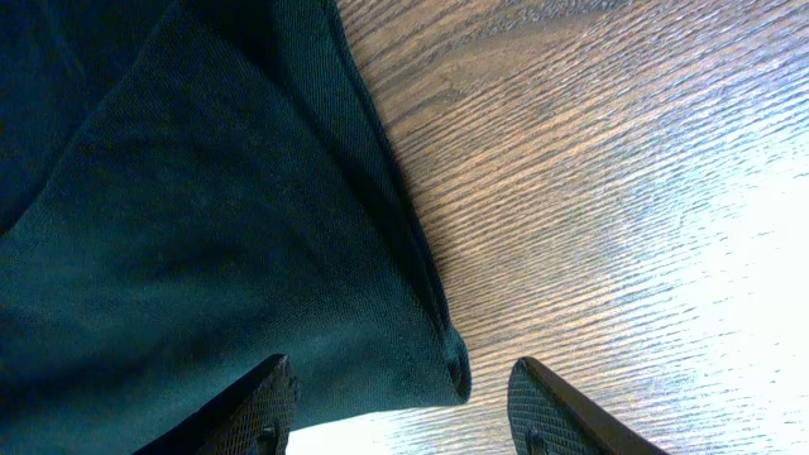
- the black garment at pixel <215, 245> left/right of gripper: left
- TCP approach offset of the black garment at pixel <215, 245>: 63 millimetres
